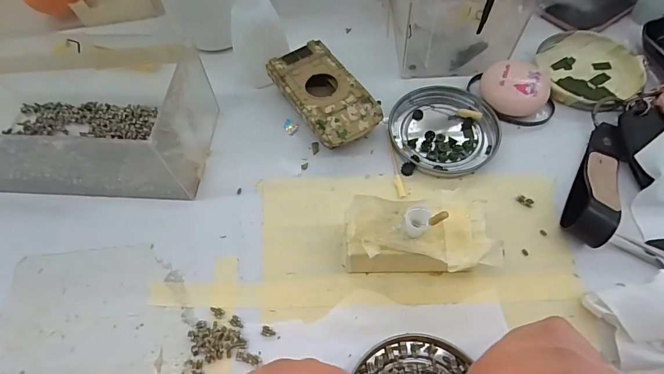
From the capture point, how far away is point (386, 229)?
0.22m

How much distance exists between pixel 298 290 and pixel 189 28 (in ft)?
0.77

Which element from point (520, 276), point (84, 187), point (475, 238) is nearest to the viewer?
point (475, 238)

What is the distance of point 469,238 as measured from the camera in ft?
0.69

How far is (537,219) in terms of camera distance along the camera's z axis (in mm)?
252

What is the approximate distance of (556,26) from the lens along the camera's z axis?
1.094ft

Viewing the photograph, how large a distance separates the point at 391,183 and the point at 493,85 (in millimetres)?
109

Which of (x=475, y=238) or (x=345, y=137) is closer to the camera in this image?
(x=475, y=238)

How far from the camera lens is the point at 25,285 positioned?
24.8 cm

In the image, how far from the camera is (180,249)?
254 millimetres

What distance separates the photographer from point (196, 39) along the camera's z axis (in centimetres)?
32.1

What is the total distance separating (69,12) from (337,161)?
30.5cm

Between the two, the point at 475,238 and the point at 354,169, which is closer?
the point at 475,238

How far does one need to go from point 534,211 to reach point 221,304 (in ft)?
0.69

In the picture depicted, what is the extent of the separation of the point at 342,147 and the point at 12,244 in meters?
0.24

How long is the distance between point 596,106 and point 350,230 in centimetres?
21.3

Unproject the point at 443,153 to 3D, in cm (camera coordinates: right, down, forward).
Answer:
(8.1, -2.5, 27.9)

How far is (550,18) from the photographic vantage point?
338mm

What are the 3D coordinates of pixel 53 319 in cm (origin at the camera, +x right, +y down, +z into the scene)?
(-17.1, 8.1, 23.5)

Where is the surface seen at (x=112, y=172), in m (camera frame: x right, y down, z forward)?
(-0.156, -0.010, 0.271)

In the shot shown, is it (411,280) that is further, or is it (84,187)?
(84,187)

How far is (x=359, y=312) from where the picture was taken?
0.23 meters

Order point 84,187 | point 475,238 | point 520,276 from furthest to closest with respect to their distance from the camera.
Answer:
point 84,187, point 520,276, point 475,238
